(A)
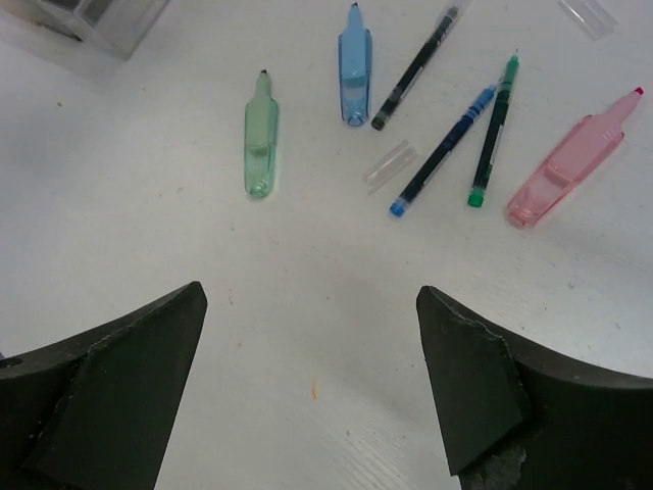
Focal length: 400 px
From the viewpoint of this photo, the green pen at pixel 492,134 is 10.6in away.
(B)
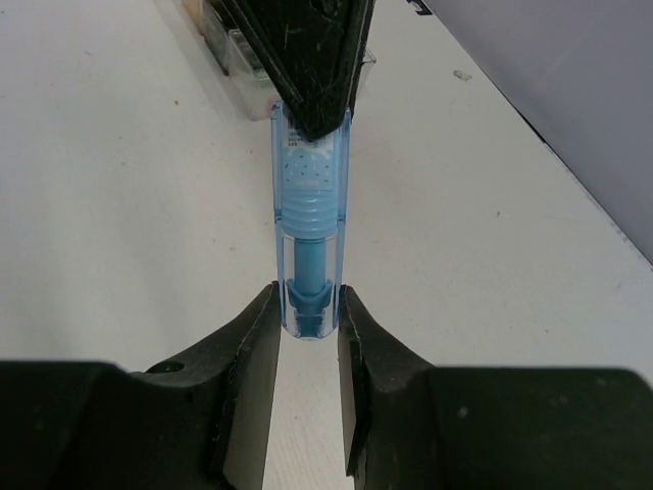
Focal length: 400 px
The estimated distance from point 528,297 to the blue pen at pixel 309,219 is 15.5in.
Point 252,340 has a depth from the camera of 3.7in.
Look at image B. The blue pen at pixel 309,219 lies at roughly 5.2in from the camera.
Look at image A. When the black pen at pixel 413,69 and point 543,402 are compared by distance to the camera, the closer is point 543,402.
